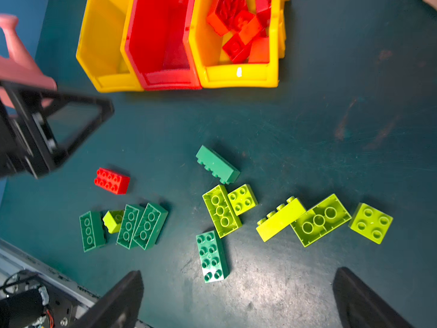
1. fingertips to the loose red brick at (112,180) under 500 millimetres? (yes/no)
yes
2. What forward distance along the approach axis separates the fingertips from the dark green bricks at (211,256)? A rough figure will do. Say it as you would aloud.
one hundred fifty millimetres
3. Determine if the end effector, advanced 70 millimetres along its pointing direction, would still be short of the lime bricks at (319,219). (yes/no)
yes
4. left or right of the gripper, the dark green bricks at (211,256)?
left
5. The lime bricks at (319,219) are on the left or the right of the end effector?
right
